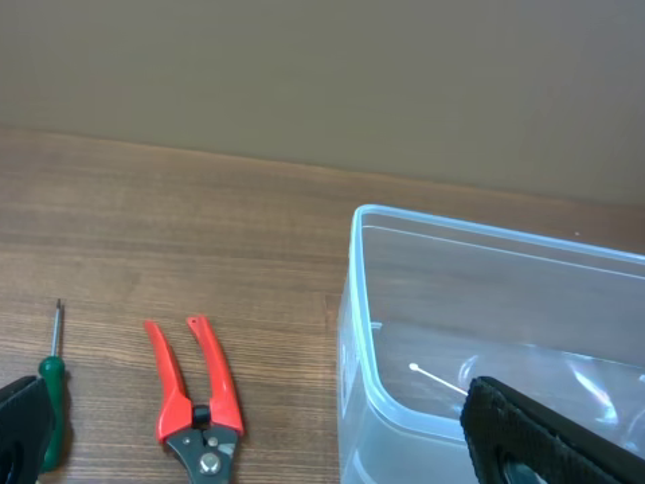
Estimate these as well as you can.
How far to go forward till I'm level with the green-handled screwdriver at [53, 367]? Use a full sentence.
Along the tool axis, the green-handled screwdriver at [53, 367] sits beyond the tool tip by 14.1cm.

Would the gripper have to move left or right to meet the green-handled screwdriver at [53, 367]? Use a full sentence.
Horizontally, the green-handled screwdriver at [53, 367] is offset from the gripper to the left.

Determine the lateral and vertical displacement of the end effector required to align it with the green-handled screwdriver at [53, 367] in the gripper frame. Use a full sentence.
The alignment correction needed for the green-handled screwdriver at [53, 367] in the gripper's frame is 13.2cm to the left and 12.0cm down.

